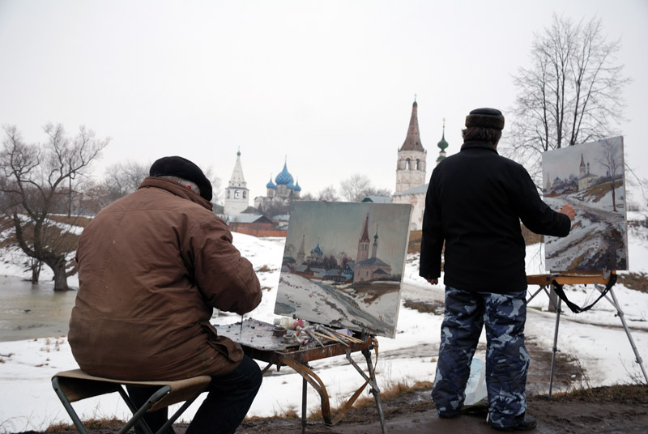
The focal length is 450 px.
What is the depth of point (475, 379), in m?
3.543
